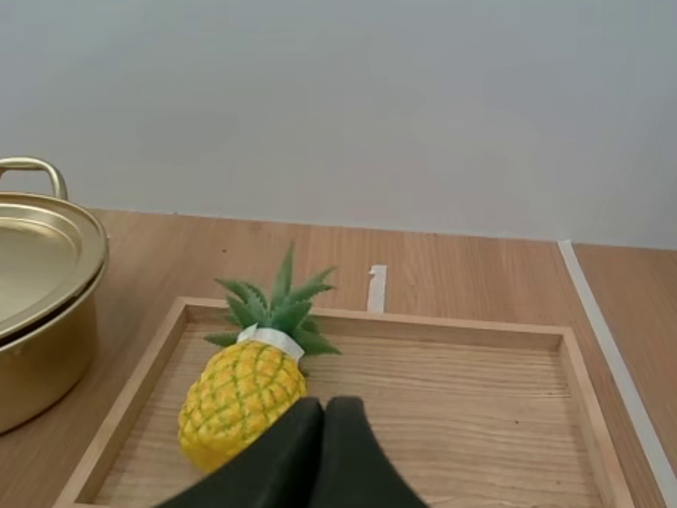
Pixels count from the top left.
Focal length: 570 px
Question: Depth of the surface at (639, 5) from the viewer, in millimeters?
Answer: Roughly 393mm.

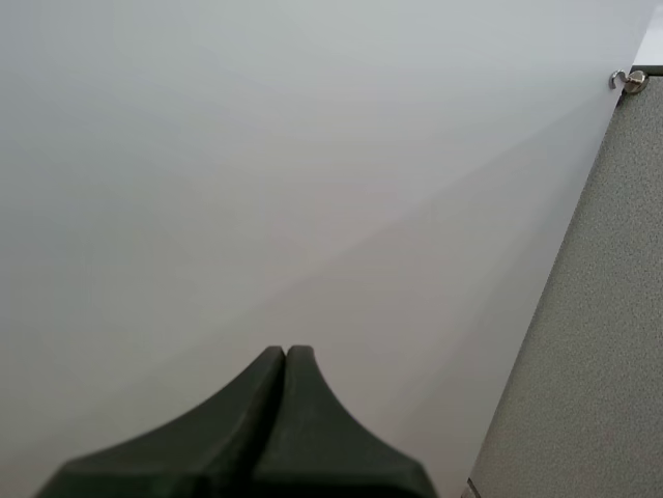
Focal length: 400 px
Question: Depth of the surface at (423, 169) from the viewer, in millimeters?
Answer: Roughly 347mm.

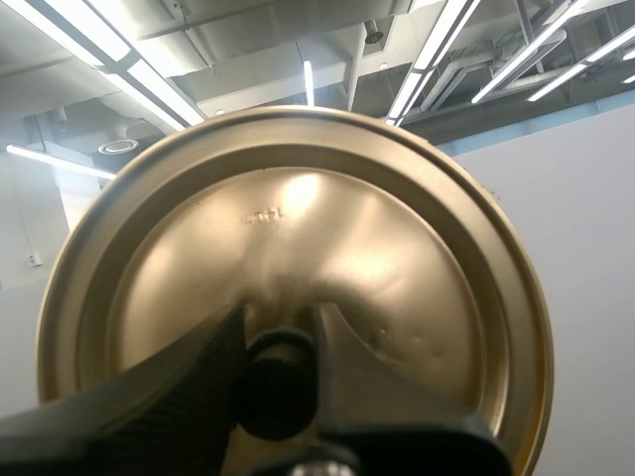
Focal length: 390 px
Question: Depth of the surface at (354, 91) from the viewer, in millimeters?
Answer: Roughly 4565mm.

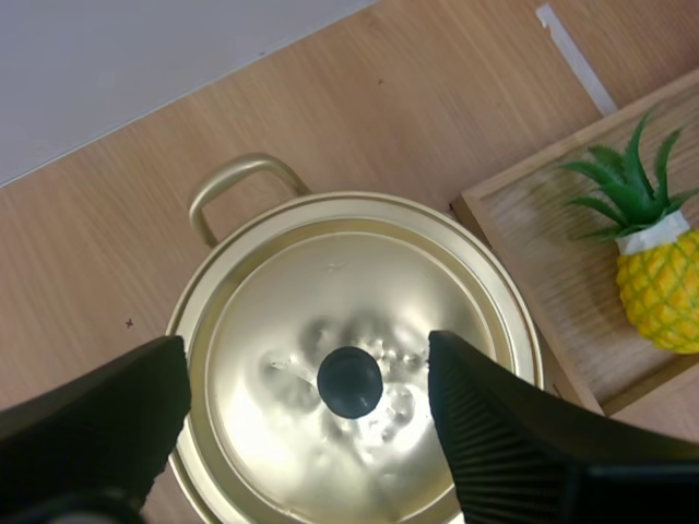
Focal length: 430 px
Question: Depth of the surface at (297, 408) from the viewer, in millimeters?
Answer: Roughly 184mm.

